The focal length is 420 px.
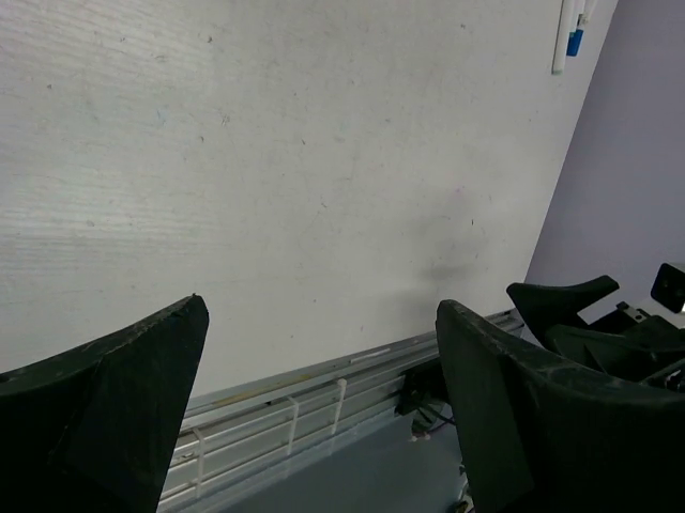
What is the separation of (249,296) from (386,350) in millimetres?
232

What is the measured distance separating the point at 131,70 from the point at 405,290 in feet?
1.148

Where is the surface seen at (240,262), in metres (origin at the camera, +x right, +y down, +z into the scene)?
(-0.068, 0.001, 0.305)

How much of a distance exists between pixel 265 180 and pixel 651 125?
0.689 metres

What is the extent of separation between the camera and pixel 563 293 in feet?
1.436

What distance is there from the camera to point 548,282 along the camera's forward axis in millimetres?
785

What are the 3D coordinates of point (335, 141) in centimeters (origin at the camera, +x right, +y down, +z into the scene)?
(0.1, -9.4, 33.1)

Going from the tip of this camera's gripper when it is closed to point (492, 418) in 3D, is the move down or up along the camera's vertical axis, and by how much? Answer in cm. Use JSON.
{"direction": "down", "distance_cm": 2.0}

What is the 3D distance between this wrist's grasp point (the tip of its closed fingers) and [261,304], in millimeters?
192

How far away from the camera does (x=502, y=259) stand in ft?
2.158

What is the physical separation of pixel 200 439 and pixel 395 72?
0.345 meters

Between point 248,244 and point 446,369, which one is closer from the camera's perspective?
point 446,369

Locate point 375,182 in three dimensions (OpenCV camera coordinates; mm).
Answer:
(37, -71, 382)

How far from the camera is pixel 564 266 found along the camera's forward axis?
766 millimetres

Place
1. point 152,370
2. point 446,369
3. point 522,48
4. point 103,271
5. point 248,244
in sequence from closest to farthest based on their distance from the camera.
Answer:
point 152,370, point 446,369, point 103,271, point 248,244, point 522,48

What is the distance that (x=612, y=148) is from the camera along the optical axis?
70.4 centimetres

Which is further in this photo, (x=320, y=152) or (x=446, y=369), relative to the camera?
(x=320, y=152)

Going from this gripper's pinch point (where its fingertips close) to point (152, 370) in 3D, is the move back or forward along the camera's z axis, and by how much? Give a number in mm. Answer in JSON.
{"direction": "back", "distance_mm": 41}

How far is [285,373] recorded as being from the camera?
38.2cm

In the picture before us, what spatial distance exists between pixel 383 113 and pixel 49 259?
268 mm

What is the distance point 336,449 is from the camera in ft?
1.616

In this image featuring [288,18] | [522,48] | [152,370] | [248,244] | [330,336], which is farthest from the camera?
[522,48]

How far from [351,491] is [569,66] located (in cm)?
67.0

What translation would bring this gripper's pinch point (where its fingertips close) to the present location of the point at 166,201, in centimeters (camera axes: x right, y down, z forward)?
(-9.6, -5.2, 10.2)

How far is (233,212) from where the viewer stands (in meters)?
0.288

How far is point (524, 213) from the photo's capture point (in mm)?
662
